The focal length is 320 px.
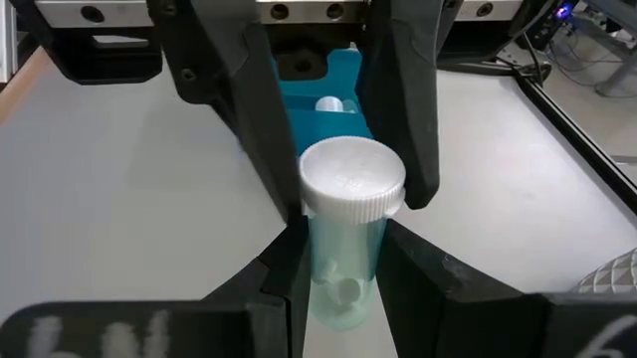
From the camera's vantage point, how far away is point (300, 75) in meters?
0.149

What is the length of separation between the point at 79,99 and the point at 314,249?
0.376 m

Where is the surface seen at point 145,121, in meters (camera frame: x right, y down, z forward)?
(-0.181, -0.058, 0.342)

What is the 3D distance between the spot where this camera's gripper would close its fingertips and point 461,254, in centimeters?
24.1

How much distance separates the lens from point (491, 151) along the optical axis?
1.376 feet

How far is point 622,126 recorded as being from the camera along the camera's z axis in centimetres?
219.6

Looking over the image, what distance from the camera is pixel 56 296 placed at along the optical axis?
0.221 metres

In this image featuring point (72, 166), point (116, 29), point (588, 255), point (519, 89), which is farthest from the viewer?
point (519, 89)

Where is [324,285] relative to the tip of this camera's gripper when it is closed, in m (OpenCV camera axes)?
(-0.008, 0.014, -0.013)

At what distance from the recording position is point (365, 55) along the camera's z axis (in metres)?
0.120

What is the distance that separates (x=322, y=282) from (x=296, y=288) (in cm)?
3.0

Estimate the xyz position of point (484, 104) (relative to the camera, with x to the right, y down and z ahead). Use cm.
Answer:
(25.6, -11.0, 49.3)

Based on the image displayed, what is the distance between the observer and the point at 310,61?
14.3 centimetres

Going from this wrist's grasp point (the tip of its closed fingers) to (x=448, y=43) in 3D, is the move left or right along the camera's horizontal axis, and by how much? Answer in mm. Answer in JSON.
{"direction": "right", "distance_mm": 50}

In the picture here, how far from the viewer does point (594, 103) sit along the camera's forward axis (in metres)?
2.345

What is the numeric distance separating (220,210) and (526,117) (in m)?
0.468

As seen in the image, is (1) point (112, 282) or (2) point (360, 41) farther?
(1) point (112, 282)

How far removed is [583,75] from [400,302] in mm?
3436

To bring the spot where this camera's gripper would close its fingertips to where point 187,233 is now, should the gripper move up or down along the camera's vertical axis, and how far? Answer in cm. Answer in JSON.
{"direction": "down", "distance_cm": 2.8}

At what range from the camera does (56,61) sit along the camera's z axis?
0.114 m

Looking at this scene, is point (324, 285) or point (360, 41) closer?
point (324, 285)

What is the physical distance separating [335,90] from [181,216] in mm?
242

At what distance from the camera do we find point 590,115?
2225mm

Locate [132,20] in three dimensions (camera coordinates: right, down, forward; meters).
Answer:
(-0.064, -0.054, 0.112)

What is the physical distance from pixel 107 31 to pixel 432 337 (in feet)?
0.465

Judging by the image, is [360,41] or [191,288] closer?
[360,41]

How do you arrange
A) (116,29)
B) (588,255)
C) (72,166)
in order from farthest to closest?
(588,255) → (72,166) → (116,29)
